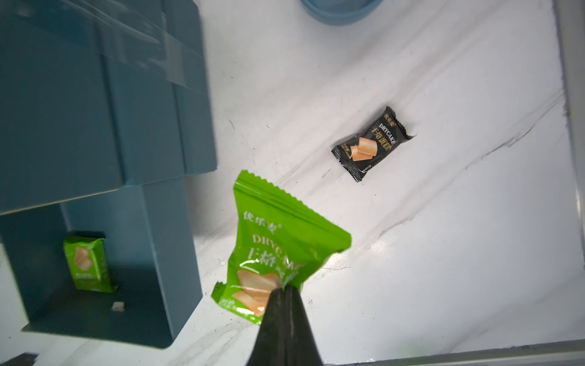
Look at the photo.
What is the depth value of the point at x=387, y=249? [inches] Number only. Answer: 10.9
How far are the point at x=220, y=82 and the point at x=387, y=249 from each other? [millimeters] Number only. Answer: 310
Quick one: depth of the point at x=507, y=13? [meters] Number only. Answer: 0.220
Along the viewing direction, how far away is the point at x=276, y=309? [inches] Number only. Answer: 3.1
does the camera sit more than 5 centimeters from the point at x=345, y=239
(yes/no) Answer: Yes.
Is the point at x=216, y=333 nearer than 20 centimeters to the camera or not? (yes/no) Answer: No.
